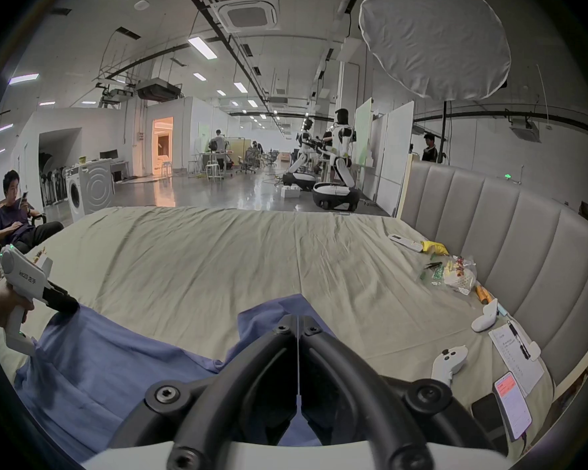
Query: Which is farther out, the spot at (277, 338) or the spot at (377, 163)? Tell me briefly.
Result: The spot at (377, 163) is farther.
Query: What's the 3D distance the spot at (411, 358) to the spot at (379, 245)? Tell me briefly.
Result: Close to 17.7 inches.
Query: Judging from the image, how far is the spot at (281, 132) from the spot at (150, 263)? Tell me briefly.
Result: Around 274.8 inches, point to point.
